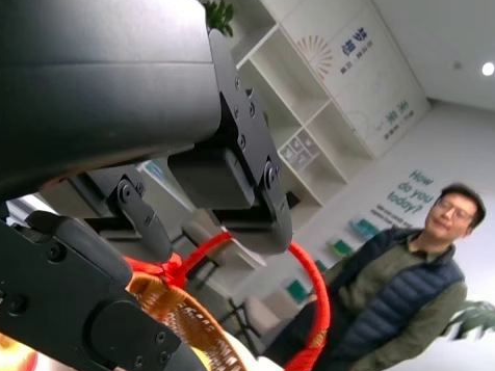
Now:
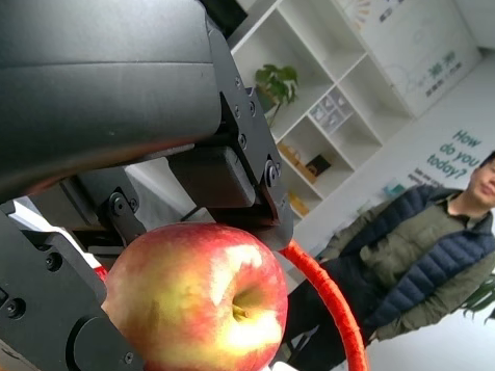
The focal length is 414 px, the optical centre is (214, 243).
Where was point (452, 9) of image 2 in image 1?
[403, 65]
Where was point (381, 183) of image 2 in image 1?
[346, 217]
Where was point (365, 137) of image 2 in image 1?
[331, 175]
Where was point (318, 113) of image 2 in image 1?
[288, 153]
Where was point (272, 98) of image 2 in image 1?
hidden
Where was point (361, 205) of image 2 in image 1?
[329, 238]
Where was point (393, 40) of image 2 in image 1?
[353, 89]
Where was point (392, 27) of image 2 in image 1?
[352, 78]
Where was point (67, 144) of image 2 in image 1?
on the gripper
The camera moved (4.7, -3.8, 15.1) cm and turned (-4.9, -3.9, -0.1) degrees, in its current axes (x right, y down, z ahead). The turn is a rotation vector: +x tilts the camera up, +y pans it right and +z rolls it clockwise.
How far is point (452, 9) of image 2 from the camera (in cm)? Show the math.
Match in image 1: (403, 65)
Lens distortion: small
Without the rotation = (403, 65) rotated by (4.9, 3.9, 0.1) degrees = (448, 14)
Shift in y = 14 - 9 = 5 px, too small to triangulate
Depth: about 331.5 cm
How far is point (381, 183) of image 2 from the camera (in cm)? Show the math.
Match in image 1: (346, 217)
Lens distortion: small
Without the rotation = (346, 217) rotated by (4.9, 3.9, 0.1) degrees = (379, 180)
Shift in y = 180 - 183 = -3 px, too small to triangulate
Depth: about 361.3 cm
